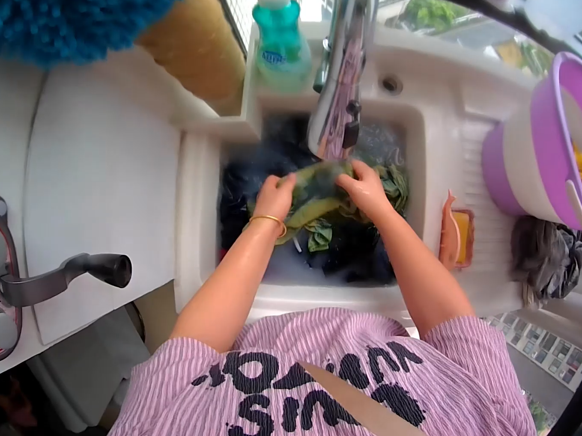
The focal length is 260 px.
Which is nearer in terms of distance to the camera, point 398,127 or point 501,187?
point 501,187

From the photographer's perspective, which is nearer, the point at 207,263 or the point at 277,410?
the point at 277,410

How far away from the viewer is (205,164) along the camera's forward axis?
1.695ft

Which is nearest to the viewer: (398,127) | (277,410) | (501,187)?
(277,410)

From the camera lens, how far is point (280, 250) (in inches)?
23.33

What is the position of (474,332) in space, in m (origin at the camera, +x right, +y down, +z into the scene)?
(0.251, 0.160, 0.271)

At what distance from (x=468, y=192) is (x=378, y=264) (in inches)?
10.60

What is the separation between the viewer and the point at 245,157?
1.867 ft

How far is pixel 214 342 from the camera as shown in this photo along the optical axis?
1.156 feet

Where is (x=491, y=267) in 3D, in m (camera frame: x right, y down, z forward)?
(0.477, 0.125, 0.487)

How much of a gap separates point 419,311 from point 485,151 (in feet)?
1.299

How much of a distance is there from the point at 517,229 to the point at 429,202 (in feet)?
0.897

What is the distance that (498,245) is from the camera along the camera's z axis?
0.489 m

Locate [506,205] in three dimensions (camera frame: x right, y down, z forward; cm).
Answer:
(47.5, -2.1, 43.4)

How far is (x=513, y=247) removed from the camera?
474 millimetres

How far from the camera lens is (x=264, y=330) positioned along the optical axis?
1.427ft

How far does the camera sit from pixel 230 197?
56.5 cm

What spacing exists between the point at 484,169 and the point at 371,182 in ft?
0.991

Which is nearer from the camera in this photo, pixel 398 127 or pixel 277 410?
pixel 277 410

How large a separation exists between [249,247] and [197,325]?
149 millimetres

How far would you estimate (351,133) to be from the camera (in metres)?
0.221

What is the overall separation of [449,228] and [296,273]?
0.348 meters

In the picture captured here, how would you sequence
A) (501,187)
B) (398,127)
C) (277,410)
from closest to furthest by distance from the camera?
(277,410) → (501,187) → (398,127)
